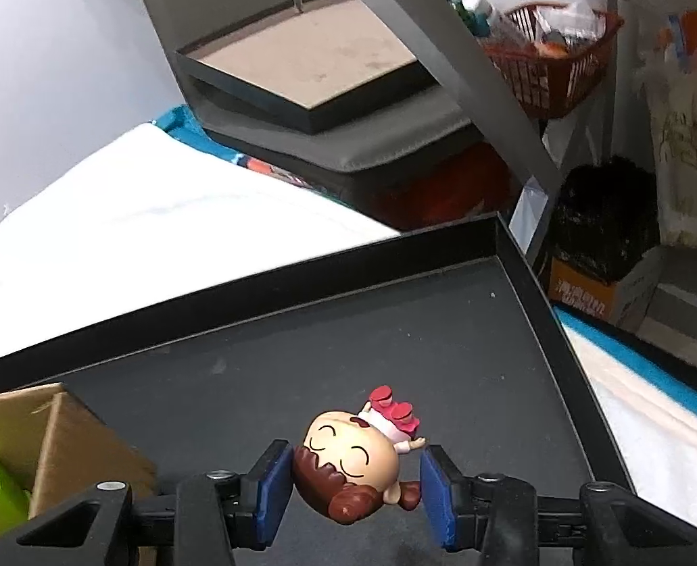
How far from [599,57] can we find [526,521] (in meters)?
0.580

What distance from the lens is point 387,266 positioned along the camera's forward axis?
323mm

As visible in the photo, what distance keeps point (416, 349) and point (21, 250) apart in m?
0.530

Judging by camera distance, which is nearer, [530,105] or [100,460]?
[100,460]

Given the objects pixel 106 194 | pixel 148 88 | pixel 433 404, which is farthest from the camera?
pixel 148 88

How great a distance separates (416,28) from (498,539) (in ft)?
1.273

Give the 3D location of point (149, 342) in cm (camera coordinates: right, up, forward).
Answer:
(-14.1, -4.0, 33.5)

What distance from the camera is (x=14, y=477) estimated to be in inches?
9.52

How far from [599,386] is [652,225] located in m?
0.483

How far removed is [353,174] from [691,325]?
0.685 m

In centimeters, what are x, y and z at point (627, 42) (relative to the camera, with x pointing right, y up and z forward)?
(39.0, 35.4, 57.9)

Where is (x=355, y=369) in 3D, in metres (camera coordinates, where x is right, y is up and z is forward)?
(0.004, -0.050, 0.289)

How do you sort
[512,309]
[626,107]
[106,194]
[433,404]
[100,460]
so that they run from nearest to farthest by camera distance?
[100,460]
[433,404]
[512,309]
[106,194]
[626,107]

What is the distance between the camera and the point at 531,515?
0.076 meters

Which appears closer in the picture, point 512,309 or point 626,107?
point 512,309

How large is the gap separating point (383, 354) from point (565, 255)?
18.58 inches

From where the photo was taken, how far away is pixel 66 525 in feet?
0.237

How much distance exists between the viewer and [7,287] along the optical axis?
490mm

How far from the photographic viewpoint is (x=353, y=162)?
1.711 feet

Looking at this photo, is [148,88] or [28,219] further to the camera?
[148,88]

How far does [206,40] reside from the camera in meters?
0.748

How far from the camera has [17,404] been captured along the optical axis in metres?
0.200

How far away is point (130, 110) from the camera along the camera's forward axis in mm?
1560
